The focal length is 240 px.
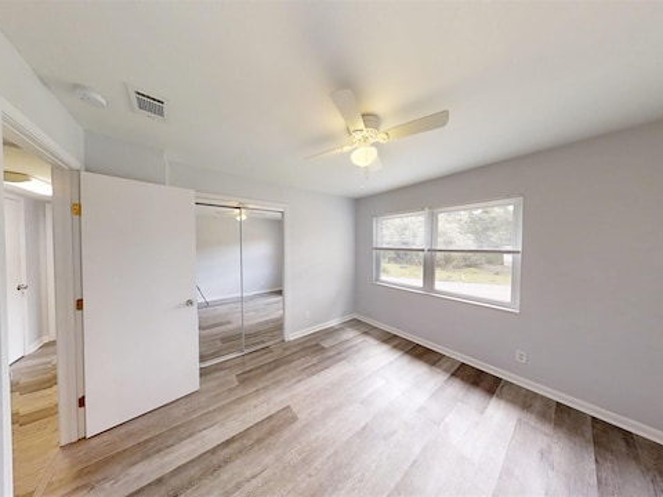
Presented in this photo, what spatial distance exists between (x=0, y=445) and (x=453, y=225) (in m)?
3.67

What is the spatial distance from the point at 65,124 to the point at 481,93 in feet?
8.38

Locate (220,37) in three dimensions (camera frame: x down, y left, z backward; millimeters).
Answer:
(-897, 486, -982)

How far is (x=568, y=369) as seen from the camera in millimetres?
2274

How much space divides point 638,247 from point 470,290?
4.18ft

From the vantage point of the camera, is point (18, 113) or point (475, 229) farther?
point (475, 229)

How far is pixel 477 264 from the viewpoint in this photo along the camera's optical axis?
2.87m

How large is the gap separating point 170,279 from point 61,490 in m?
1.33

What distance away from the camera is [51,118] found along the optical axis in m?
1.22

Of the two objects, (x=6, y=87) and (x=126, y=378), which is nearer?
(x=6, y=87)

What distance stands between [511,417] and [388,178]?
2527 millimetres

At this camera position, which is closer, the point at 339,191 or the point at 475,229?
the point at 475,229

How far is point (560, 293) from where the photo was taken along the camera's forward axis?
2304 millimetres

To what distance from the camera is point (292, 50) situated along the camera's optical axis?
107cm

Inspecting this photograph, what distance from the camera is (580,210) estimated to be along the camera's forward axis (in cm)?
218

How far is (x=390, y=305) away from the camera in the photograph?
3.66 m

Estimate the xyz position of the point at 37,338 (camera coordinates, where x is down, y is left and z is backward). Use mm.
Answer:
(1135, 3727, -2684)

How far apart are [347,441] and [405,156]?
2.40 m

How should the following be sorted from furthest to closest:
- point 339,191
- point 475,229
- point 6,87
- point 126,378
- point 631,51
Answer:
1. point 339,191
2. point 475,229
3. point 126,378
4. point 631,51
5. point 6,87

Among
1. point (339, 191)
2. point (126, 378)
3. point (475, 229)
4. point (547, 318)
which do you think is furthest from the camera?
point (339, 191)

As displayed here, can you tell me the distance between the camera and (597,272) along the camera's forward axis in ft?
6.99

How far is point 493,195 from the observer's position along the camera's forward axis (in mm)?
2642

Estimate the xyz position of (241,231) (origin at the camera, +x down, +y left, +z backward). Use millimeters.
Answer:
(-238, 1265, -3146)
